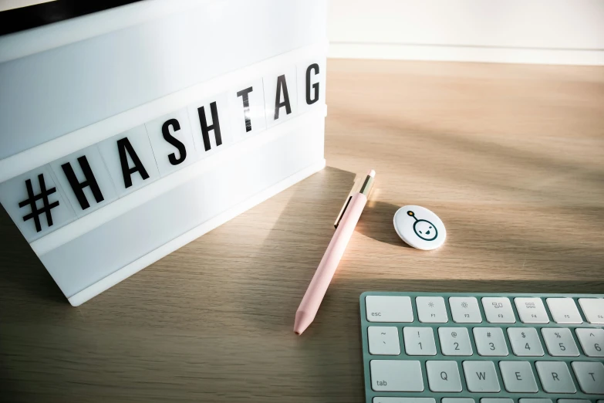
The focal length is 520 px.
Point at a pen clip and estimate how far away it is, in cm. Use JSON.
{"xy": [349, 199], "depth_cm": 35.4}
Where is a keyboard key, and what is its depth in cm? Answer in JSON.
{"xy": [403, 400], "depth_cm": 26.8}
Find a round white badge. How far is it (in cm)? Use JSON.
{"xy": [420, 227], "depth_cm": 34.0}
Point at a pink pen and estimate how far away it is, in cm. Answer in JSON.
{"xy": [332, 254], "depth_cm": 32.0}
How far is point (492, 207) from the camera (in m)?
0.358
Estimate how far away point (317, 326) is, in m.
0.299
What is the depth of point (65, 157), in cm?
26.7
